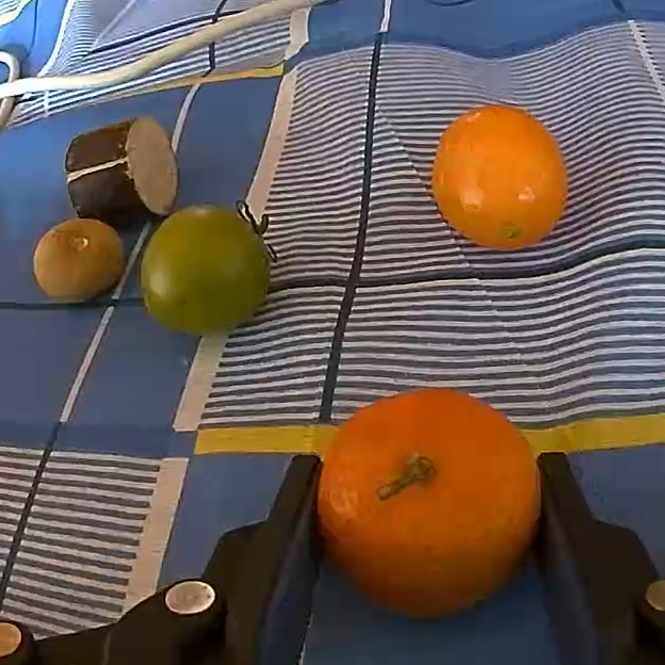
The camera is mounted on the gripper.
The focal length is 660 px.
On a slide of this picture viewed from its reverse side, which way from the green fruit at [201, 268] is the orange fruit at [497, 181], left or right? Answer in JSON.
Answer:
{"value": "left"}
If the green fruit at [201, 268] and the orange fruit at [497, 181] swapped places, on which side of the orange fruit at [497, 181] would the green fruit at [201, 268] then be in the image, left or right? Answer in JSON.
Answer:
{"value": "right"}
